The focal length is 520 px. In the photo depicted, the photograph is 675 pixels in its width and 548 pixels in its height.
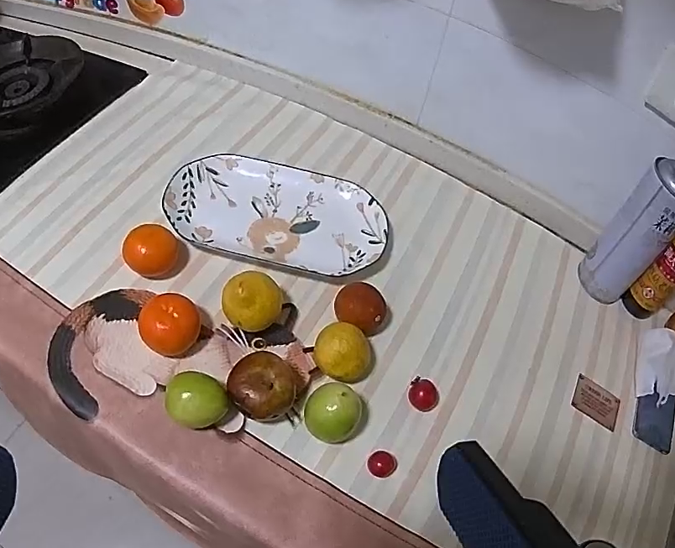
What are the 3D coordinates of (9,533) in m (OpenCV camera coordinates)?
(-0.755, 0.632, 0.936)

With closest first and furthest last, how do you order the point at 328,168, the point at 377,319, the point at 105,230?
1. the point at 377,319
2. the point at 105,230
3. the point at 328,168

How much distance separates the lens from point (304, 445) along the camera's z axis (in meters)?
0.480

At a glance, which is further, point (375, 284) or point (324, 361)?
point (375, 284)

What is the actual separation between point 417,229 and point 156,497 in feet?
1.486

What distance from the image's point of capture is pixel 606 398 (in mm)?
578

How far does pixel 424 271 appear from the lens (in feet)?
2.064

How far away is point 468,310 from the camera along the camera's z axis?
609mm

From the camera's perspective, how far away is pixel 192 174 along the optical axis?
2.056ft

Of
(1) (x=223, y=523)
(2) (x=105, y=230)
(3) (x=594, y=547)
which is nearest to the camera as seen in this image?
(3) (x=594, y=547)

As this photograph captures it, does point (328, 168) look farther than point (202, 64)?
No

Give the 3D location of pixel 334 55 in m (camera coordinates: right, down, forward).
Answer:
(0.007, -0.310, 0.693)

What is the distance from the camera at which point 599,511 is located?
492 millimetres

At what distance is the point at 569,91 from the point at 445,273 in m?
0.283

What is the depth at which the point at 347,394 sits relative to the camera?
463mm

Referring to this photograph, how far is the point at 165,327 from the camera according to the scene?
476mm

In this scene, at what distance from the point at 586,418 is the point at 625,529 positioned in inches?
5.79

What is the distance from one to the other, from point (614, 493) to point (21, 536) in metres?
1.213

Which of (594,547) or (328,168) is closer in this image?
(594,547)

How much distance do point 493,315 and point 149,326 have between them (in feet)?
1.303

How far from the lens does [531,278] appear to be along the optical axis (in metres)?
0.658

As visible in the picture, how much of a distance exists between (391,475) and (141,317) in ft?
0.963

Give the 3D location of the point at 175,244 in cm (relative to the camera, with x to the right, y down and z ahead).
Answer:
(-17.5, -3.3, 54.2)
